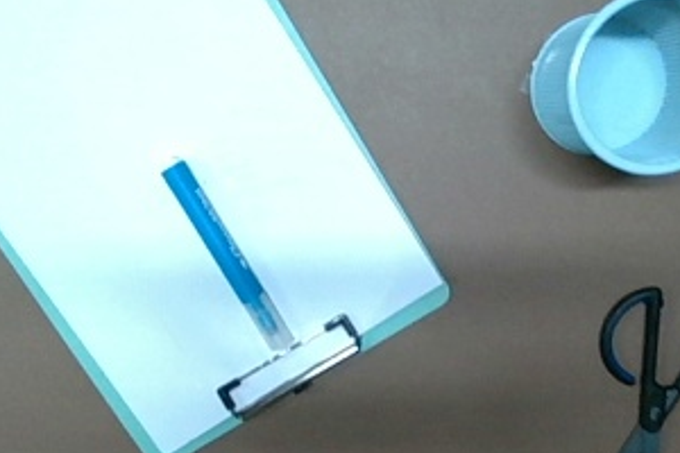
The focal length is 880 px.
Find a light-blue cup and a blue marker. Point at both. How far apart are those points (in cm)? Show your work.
Light-blue cup: at (638, 84), depth: about 51.6 cm
Blue marker: at (180, 180), depth: about 51.5 cm
Offset across the image: about 27.6 cm
Depth offset = 51.6 - 51.5 = 0.1 cm
Distance = sqrt(offset across the image^2 + depth offset^2) = sqrt(27.6^2 + 0.1^2) = 27.6 cm
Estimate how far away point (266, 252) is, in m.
0.538
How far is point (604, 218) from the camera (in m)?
0.538
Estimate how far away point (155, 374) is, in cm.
55.3
